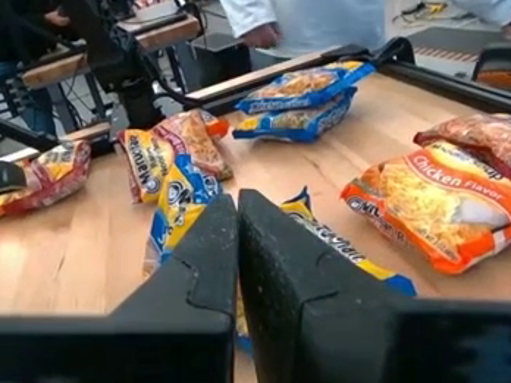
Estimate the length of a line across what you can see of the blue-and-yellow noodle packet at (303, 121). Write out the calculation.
Physical span ≈ 13.5 cm
Endpoints: (242, 139), (348, 109)
Span in pixels = √((348 − 242)² + (139 − 109)²) = 110 px
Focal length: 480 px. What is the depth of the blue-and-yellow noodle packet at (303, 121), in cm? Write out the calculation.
Depth = focal length × physical span / span in pixels = 480 × 13.5 / 110 = 58.9 cm
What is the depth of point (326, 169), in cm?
50.0
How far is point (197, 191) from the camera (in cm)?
48.5
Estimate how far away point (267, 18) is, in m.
0.881
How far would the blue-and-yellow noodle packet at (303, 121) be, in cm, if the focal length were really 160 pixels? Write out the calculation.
Depth = focal length × physical span / span in pixels = 160 × 13.5 / 110 = 19.6 cm
